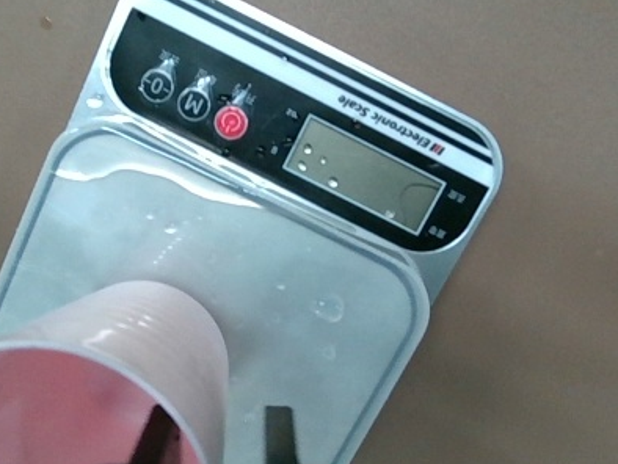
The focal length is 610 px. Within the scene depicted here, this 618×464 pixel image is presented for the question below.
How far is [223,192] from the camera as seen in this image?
0.671 feet

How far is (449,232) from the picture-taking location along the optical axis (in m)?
0.218

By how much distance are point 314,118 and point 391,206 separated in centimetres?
4.0

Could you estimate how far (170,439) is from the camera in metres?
0.146

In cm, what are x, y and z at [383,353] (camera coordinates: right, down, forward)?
(2.6, 4.2, 21.6)

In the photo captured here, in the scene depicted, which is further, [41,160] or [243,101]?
[41,160]

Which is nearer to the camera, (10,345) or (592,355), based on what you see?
(10,345)

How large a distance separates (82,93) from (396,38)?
116mm

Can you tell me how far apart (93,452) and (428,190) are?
5.79 inches

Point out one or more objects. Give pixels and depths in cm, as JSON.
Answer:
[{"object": "silver scale", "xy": [270, 287], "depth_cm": 21.1}, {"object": "pink cup", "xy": [68, 411], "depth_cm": 20.3}]

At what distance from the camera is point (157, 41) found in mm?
203

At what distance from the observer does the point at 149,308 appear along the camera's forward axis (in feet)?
0.592

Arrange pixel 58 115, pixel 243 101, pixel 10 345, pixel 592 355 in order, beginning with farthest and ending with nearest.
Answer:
1. pixel 592 355
2. pixel 58 115
3. pixel 243 101
4. pixel 10 345

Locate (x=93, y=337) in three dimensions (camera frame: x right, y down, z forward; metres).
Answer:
(-0.051, 0.025, 0.140)

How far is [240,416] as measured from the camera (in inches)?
8.77

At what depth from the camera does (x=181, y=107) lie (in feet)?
0.678

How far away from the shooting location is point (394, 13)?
224mm

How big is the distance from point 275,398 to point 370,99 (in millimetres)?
111
